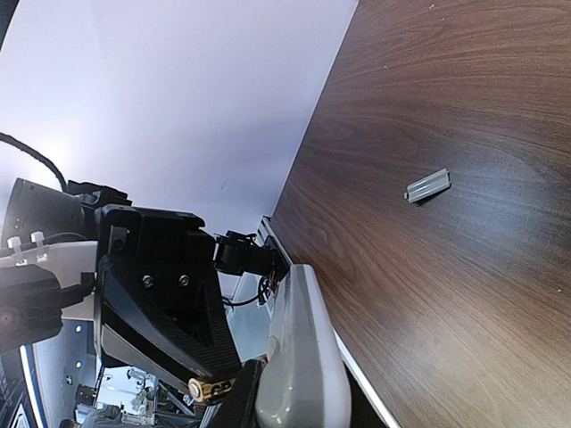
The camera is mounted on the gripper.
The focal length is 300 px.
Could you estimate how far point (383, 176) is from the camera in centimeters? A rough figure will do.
41
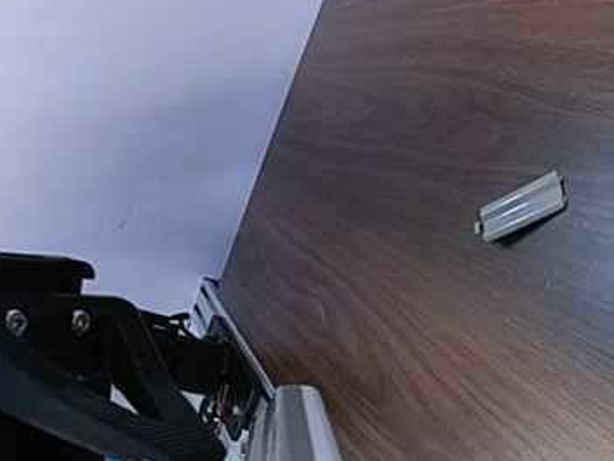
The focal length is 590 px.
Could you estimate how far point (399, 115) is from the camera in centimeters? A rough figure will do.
48
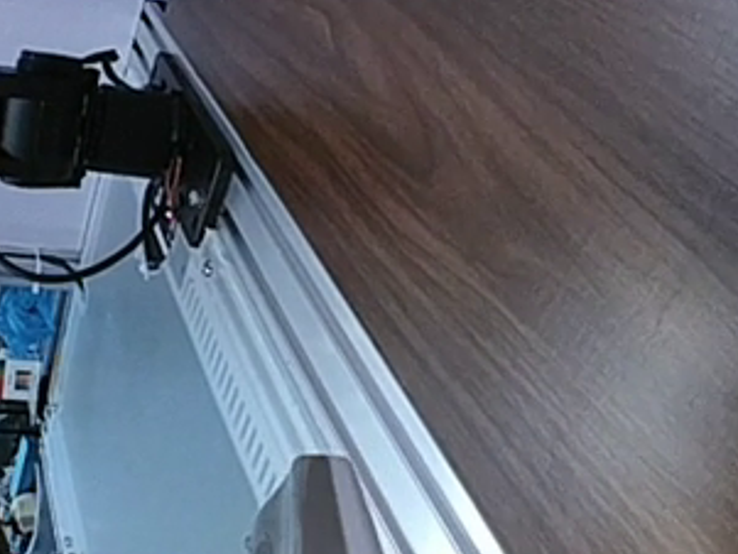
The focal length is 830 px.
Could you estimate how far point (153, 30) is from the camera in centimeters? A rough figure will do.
68
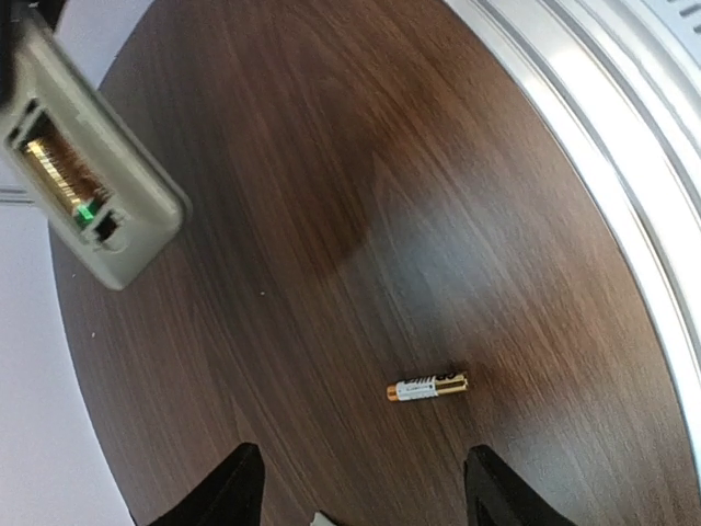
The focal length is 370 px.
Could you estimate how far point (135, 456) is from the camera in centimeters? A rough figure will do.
38
